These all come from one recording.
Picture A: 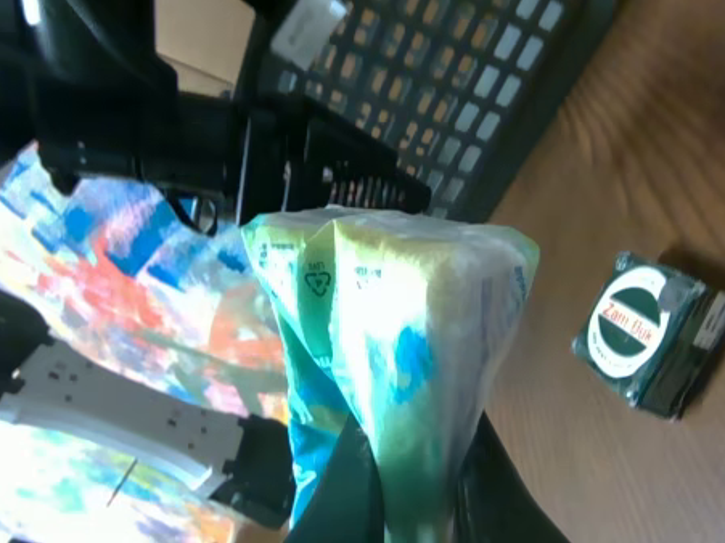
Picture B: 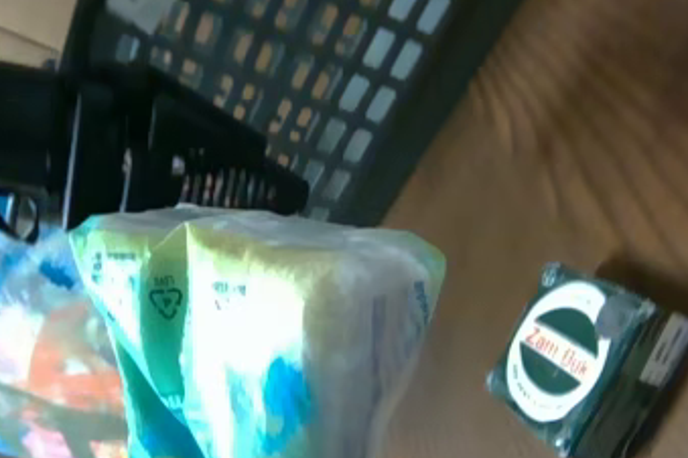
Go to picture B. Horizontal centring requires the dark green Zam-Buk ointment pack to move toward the left.
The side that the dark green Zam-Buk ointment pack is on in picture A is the right.
